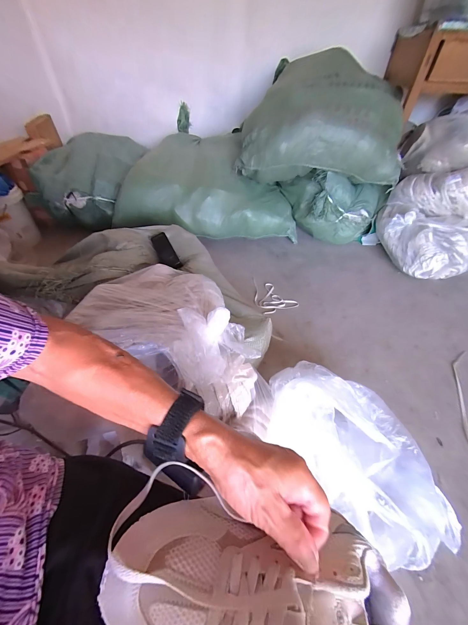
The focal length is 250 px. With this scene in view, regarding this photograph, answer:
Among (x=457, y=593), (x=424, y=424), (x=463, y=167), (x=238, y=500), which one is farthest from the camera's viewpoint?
(x=463, y=167)

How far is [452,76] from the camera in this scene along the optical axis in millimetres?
1134

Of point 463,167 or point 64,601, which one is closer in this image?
point 64,601

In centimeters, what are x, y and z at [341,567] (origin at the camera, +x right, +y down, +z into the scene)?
(8.7, 20.6, 20.3)

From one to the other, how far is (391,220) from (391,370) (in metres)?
0.769

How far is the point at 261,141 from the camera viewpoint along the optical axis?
3.864ft

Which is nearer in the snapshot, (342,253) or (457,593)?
(457,593)

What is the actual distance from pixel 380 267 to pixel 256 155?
79.5cm

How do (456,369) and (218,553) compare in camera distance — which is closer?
(218,553)

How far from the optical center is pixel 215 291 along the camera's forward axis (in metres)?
0.595

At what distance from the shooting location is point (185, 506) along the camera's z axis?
0.236 m

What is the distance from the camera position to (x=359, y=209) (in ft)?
4.007

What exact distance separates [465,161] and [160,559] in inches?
64.38

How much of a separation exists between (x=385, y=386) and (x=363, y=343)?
167 millimetres

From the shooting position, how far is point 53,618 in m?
0.192

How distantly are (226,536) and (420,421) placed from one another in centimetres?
71.0

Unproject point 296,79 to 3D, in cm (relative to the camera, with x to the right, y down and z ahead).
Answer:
(29.0, -107.4, 115.6)

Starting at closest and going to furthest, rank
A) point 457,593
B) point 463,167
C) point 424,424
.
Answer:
point 457,593, point 424,424, point 463,167

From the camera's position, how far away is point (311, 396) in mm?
552

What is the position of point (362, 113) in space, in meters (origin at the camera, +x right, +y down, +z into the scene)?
(0.517, -0.798, 1.005)

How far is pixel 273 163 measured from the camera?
46.24 inches

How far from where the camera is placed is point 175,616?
179 millimetres

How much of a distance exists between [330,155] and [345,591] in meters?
1.372
